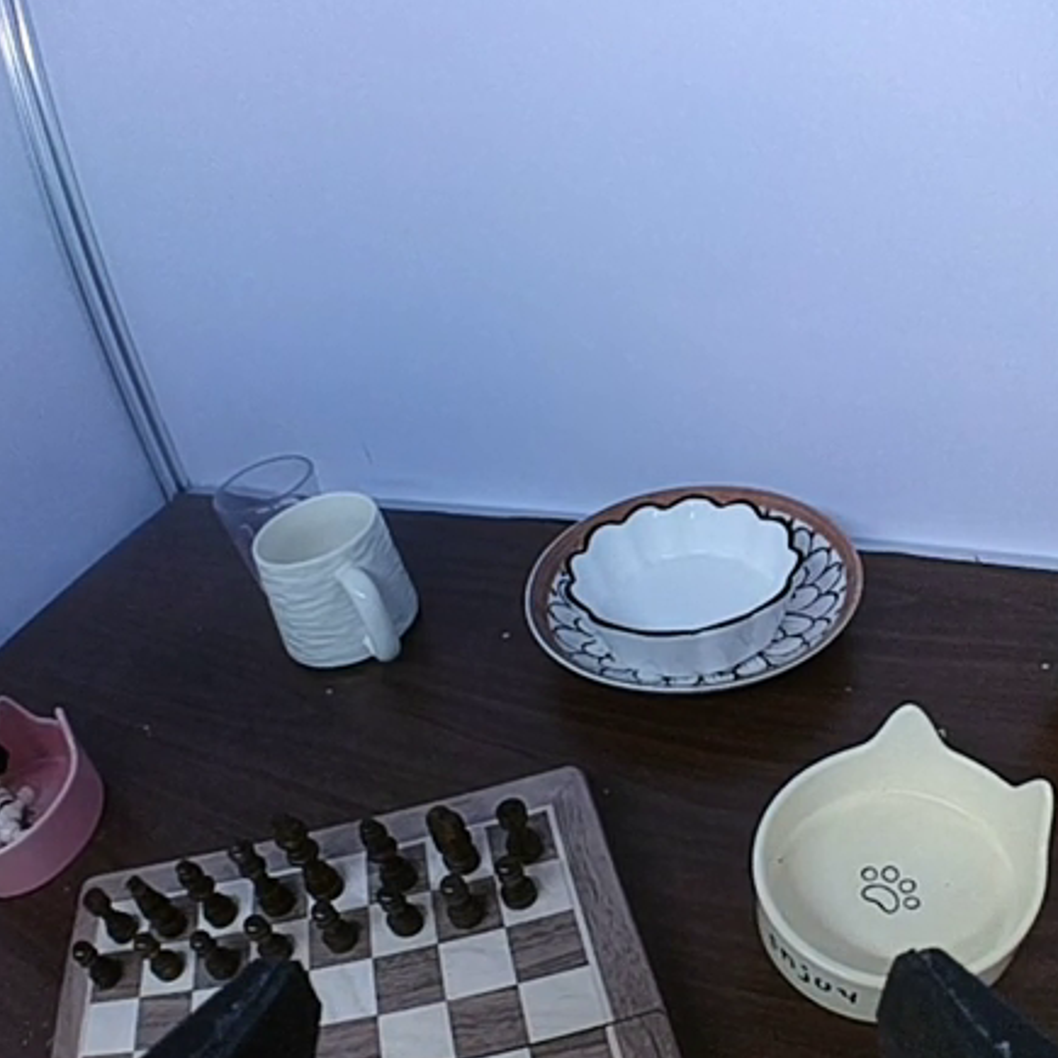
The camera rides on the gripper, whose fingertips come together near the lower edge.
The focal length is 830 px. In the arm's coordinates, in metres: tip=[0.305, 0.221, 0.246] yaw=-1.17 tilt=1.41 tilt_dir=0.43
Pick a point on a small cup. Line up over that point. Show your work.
Small cup: at (334, 575)
Where the gripper would land: below the image
Offset right in the image ≈ -0.191 m
Offset up in the image ≈ 0.371 m
Image right, in the arm's axes = (cos(yaw), sin(yaw)) = (cos(-1.17), sin(-1.17)) = (0.390, -0.921)
Image up, in the arm's axes = (-sin(yaw), cos(yaw)) = (0.921, 0.390)
Move = offset right × image right + offset up × image up = -0.191 × (0.390, -0.921) + 0.371 × (0.921, 0.390) = (0.267, 0.321) m
Target = tip + move = (0.305, 0.221) + (0.267, 0.321) = (0.572, 0.542) m
Distance to move = √(0.267² + 0.321²) = 0.418 m
Lined up to begin with (within 0.02 m)? 0.418 ≥ 0.02, so no
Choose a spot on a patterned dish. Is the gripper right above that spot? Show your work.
Patterned dish: at (825, 584)
Where the gripper would land: below the image
Offset right in the image ≈ 0.104 m
Offset up in the image ≈ 0.343 m
Image right, in the arm's axes = (cos(yaw), sin(yaw)) = (cos(-1.17), sin(-1.17)) = (0.390, -0.921)
Image up, in the arm's axes = (-sin(yaw), cos(yaw)) = (0.921, 0.390)
Move = offset right × image right + offset up × image up = 0.104 × (0.390, -0.921) + 0.343 × (0.921, 0.390) = (0.356, 0.038) m
Target = tip + move = (0.305, 0.221) + (0.356, 0.038) = (0.661, 0.259) m
Distance to move = √(0.356² + 0.038²) = 0.358 m
Lined up (within 0.02 m)? 0.358 ≥ 0.02, so no
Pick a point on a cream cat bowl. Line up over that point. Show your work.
Cream cat bowl: at (896, 847)
Where the gripper would land: below the image
Offset right in the image ≈ 0.101 m
Offset up in the image ≈ 0.173 m
Image right, in the arm's axes = (cos(yaw), sin(yaw)) = (cos(-1.17), sin(-1.17)) = (0.390, -0.921)
Image up, in the arm's axes = (-sin(yaw), cos(yaw)) = (0.921, 0.390)
Move = offset right × image right + offset up × image up = 0.101 × (0.390, -0.921) + 0.173 × (0.921, 0.390) = (0.199, -0.026) m
Target = tip + move = (0.305, 0.221) + (0.199, -0.026) = (0.504, 0.195) m
Distance to move = √(0.199² + (-0.026)²) = 0.201 m
Lined up to begin with (within 0.02 m)? 0.201 ≥ 0.02, so no
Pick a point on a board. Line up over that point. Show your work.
Board: at (502, 1037)
Where the gripper would land: below the image
Offset right in the image ≈ -0.075 m
Offset up in the image ≈ 0.094 m
Image right, in the arm's axes = (cos(yaw), sin(yaw)) = (cos(-1.17), sin(-1.17)) = (0.390, -0.921)
Image up, in the arm's axes = (-sin(yaw), cos(yaw)) = (0.921, 0.390)
Move = offset right × image right + offset up × image up = -0.075 × (0.390, -0.921) + 0.094 × (0.921, 0.390) = (0.057, 0.106) m
Target = tip + move = (0.305, 0.221) + (0.057, 0.106) = (0.362, 0.327) m
Distance to move = √(0.057² + 0.106²) = 0.120 m
Lined up to begin with (within 0.02 m)? 0.120 ≥ 0.02, so no
